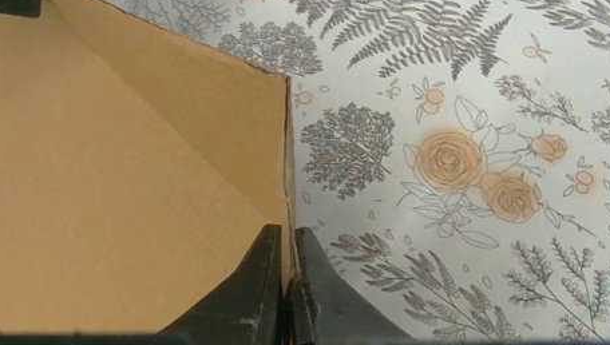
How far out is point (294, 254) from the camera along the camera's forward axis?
0.391 ft

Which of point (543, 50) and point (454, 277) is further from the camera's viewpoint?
point (543, 50)

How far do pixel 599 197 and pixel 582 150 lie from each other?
0.096 ft

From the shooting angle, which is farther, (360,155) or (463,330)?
(360,155)

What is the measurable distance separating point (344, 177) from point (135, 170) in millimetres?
154

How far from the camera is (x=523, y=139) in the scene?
34.2 cm

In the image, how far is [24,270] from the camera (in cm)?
30.7

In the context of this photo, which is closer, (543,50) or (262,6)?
(543,50)

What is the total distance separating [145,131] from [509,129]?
0.22 m

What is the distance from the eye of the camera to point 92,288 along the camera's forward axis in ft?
0.87

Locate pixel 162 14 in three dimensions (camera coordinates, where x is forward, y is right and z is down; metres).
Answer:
(0.419, -0.104, -0.116)

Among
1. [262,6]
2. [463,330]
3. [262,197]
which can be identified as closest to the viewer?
[262,197]

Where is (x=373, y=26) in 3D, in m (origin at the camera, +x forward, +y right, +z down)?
(0.388, 0.046, -0.098)

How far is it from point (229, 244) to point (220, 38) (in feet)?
0.78

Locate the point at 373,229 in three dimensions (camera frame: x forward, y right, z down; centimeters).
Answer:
(33.4, 3.9, 3.3)

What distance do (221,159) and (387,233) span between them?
16.6cm

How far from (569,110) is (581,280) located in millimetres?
101

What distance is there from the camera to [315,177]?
0.35m

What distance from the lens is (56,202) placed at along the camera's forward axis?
0.890ft

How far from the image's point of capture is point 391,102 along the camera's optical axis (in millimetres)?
364

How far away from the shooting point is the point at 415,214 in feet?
1.09

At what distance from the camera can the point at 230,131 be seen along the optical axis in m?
0.18

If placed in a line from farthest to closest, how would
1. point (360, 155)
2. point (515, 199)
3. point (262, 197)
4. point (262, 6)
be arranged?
point (262, 6), point (360, 155), point (515, 199), point (262, 197)
